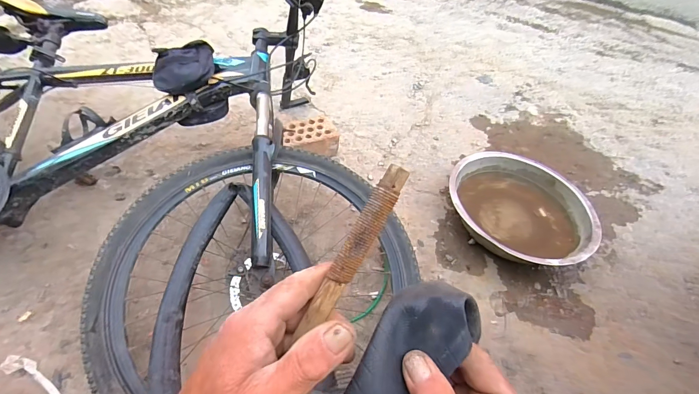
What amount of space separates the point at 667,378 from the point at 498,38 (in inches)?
64.97

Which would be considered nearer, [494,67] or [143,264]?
[143,264]

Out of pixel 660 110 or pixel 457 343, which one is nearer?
pixel 457 343

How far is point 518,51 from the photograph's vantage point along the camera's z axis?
174.6 cm

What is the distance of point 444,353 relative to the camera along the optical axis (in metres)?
0.229

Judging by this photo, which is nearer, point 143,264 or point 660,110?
point 143,264

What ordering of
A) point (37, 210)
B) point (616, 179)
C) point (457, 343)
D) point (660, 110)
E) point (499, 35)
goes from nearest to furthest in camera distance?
point (457, 343) < point (37, 210) < point (616, 179) < point (660, 110) < point (499, 35)

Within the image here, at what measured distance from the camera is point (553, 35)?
1944mm

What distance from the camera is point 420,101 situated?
4.497 ft

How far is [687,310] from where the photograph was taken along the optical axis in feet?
2.855

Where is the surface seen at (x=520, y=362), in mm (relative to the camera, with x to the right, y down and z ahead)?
(364, 351, 737)

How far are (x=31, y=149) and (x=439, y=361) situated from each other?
136.3 cm

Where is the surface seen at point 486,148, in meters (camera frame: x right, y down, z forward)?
(0.479, -0.170, 1.214)

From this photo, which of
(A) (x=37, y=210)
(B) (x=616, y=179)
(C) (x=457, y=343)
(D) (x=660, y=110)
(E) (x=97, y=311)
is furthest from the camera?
(D) (x=660, y=110)

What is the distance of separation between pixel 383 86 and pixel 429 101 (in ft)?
0.648

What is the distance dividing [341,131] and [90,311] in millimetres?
851

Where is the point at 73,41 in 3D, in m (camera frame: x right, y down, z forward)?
(-1.179, -0.666, 1.483)

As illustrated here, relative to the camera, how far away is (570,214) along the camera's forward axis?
0.960 m

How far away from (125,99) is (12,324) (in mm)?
783

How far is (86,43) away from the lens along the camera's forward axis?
1.492 m

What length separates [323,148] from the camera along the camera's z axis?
1061mm

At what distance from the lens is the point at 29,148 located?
1.074 metres

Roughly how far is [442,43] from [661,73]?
1.090m
